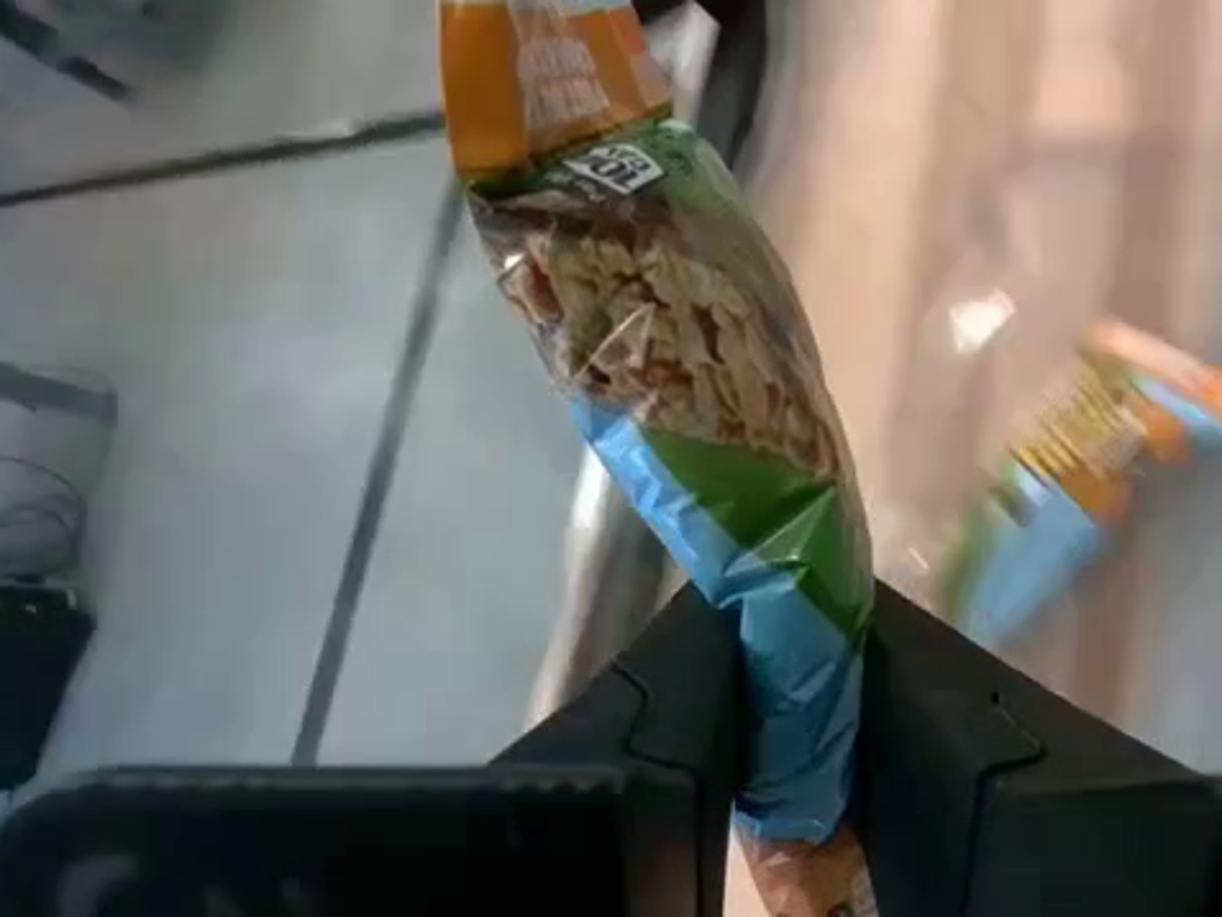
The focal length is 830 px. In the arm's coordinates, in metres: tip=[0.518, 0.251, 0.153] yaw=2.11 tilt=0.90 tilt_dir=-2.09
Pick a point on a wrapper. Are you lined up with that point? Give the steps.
Wrapper: pixel (777, 672)
Spot straight below the gripper: (794, 608)
Gap right in the picture ≈ 0.010 m, ignoring height (the point only appears left of the landing spot because of the viewpoint)
Gap up in the picture ≈ -0.012 m
Picture right, in the arm's axes = (cos(yaw), sin(yaw)) = (cos(2.11), sin(2.11)) = (-0.513, 0.858)
Picture up, in the arm's axes = (-sin(yaw), cos(yaw)) = (-0.858, -0.513)
Move = gap right × picture right + gap up × picture up = 0.010 × (-0.513, 0.858) + (-0.012) × (-0.858, -0.513) = (0.005, 0.015) m
Goal = tip + move = (0.518, 0.251) + (0.005, 0.015) = (0.523, 0.266) m
Length of the move = √(0.005² + 0.015²) = 0.016 m
Lined up (within 0.02 m)? 0.016 < 0.02, so yes
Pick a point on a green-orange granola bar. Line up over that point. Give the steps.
Green-orange granola bar: pixel (664, 331)
Spot straight below the gripper: (794, 608)
Gap right in the picture ≈ 0.008 m, ignoring height (the point only appears left of the landing spot because of the viewpoint)
Gap up in the picture ≈ 0.019 m
Picture right, in the arm's axes = (cos(yaw), sin(yaw)) = (cos(2.11), sin(2.11)) = (-0.513, 0.858)
Picture up, in the arm's axes = (-sin(yaw), cos(yaw)) = (-0.858, -0.513)
Move = gap right × picture right + gap up × picture up = 0.008 × (-0.513, 0.858) + 0.019 × (-0.858, -0.513) = (-0.020, -0.003) m
Goal = tip + move = (0.518, 0.251) + (-0.020, -0.003) = (0.498, 0.248) m
Length of the move = √((-0.020)² + (-0.003)²) = 0.02022 m
Already lined up (within 0.02 m)? 0.02022 ≥ 0.02, so no
